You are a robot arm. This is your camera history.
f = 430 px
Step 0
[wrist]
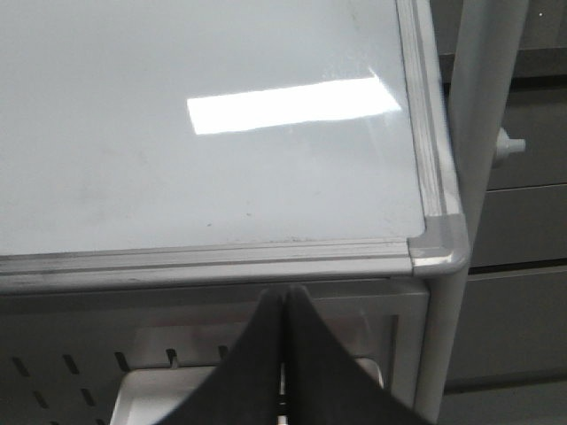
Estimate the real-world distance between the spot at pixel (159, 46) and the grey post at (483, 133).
about 7.6 inches

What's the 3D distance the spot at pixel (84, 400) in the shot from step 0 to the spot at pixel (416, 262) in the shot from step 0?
about 12.0 inches

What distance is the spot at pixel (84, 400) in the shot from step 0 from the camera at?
about 14.4 inches

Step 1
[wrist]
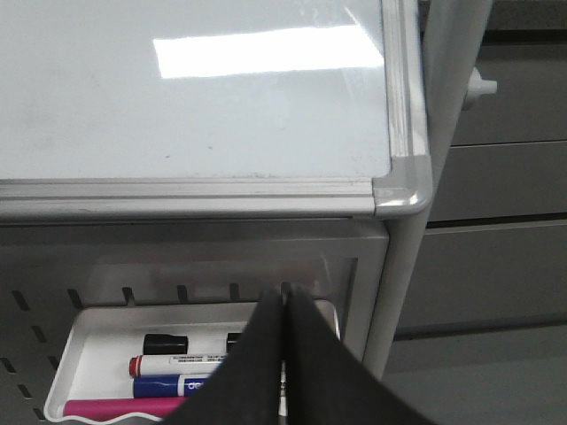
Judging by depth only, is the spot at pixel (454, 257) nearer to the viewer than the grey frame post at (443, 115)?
no

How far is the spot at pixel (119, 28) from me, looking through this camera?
about 9.2 inches

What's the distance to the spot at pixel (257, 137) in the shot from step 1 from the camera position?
about 9.0 inches

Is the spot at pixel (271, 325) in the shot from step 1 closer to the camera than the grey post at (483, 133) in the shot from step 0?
yes

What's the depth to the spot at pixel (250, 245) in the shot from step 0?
about 9.1 inches

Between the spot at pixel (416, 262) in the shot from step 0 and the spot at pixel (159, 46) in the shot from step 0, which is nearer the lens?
the spot at pixel (416, 262) in the shot from step 0

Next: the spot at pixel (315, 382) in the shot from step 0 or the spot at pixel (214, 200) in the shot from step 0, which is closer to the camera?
the spot at pixel (315, 382) in the shot from step 0

